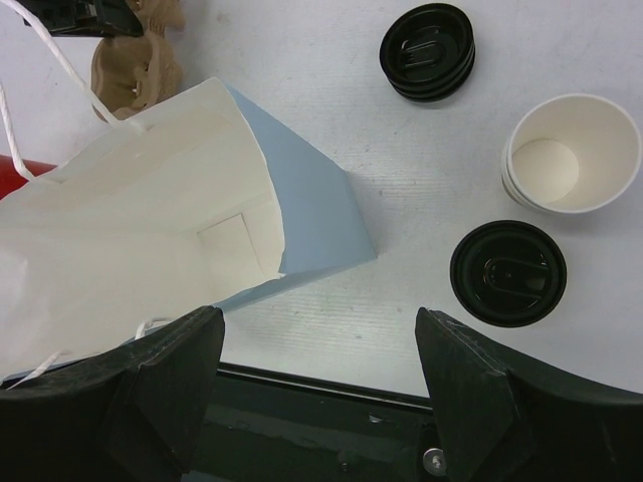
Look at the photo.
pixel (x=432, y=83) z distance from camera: 0.382 m.
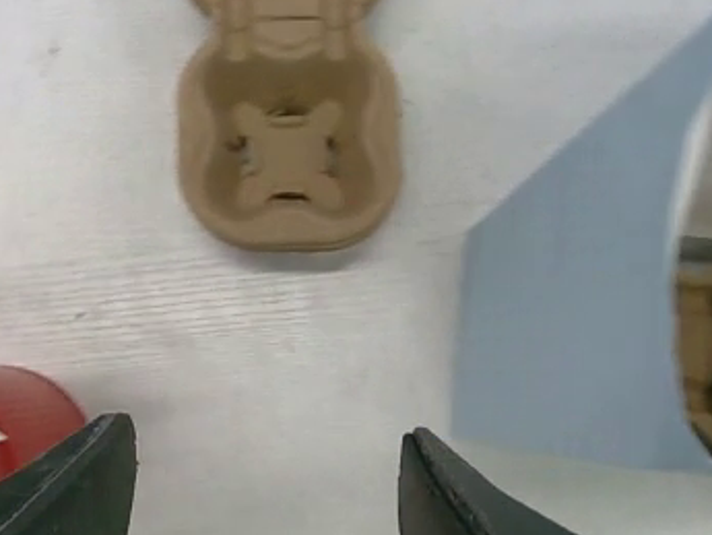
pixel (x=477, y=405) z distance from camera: 0.386 m.
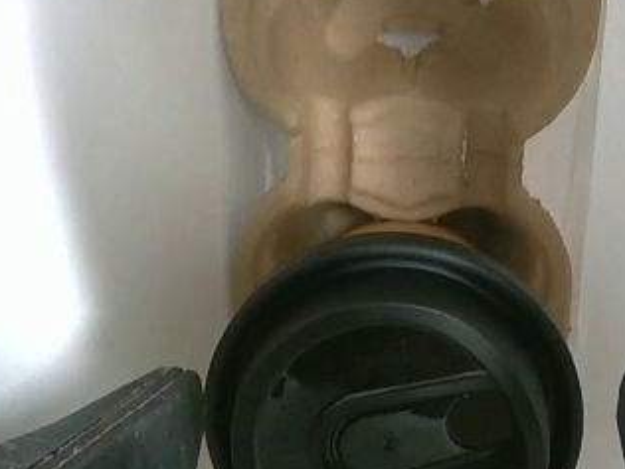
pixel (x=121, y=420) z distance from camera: 0.118 m.
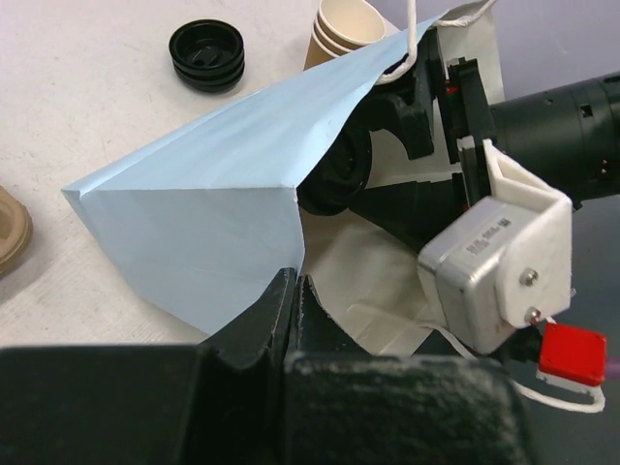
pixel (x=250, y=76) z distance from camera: 0.524 m.
